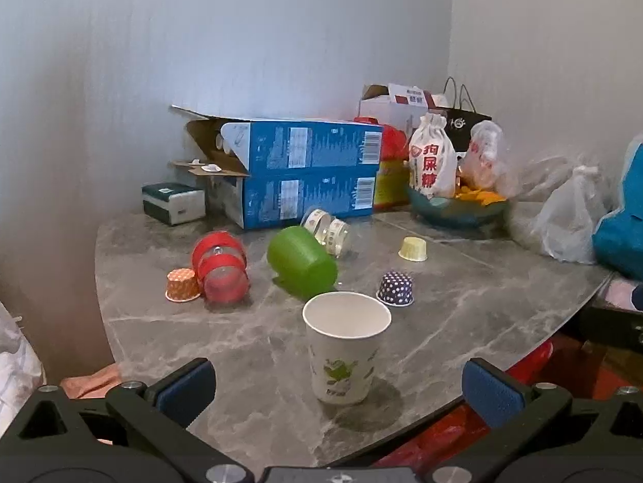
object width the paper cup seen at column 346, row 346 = 5.7 centimetres
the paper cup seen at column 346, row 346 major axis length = 9.6 centimetres
